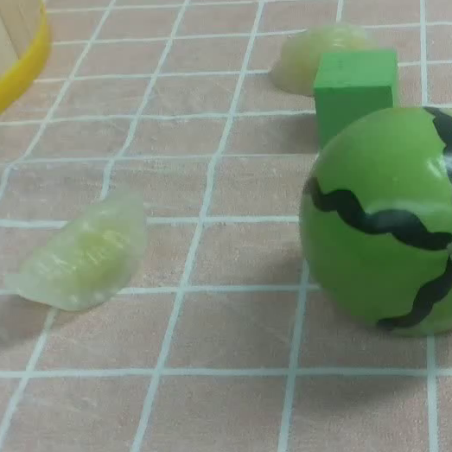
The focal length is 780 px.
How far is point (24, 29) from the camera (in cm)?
42.8
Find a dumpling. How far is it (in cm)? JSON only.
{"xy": [80, 255], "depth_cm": 30.8}
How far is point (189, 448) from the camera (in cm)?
26.3
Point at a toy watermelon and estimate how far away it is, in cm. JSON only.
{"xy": [413, 218], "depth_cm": 23.3}
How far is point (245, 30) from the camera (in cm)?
45.8
